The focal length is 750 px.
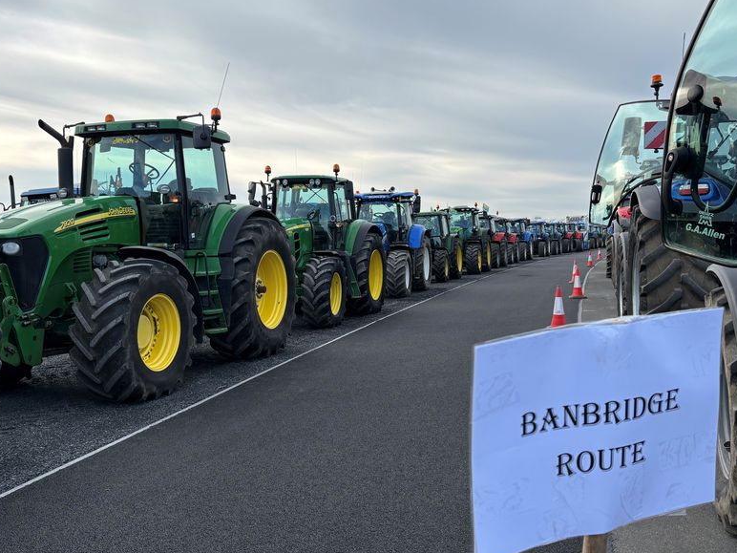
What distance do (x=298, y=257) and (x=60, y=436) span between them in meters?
6.48

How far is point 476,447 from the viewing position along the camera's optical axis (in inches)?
68.4

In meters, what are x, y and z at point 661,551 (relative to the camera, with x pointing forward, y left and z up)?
(3.39, -1.33, -1.25)

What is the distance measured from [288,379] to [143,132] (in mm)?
3064

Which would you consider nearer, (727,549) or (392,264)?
(727,549)

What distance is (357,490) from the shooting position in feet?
14.0

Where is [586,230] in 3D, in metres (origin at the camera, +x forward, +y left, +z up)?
(58.44, -17.02, 3.57)

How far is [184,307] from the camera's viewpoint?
23.0 ft

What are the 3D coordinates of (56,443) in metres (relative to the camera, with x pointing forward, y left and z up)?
(5.31, 2.23, -1.20)

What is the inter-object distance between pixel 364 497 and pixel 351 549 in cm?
67

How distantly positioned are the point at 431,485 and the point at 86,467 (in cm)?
221

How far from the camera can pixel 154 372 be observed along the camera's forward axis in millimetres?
6537

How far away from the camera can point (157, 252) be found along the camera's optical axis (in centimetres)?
709

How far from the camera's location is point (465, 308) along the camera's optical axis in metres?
14.0

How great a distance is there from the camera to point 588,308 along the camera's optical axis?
13.1m

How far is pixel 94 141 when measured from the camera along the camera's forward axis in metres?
8.04

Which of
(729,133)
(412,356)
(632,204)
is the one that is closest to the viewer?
(729,133)

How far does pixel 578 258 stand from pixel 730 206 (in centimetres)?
4018

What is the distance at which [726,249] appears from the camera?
2994 millimetres

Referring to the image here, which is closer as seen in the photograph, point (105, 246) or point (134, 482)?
point (134, 482)

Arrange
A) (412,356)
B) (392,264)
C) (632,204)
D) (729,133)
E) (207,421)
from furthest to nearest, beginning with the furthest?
(392,264), (412,356), (632,204), (207,421), (729,133)

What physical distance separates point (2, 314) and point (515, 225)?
34839 millimetres

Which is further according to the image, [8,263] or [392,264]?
[392,264]
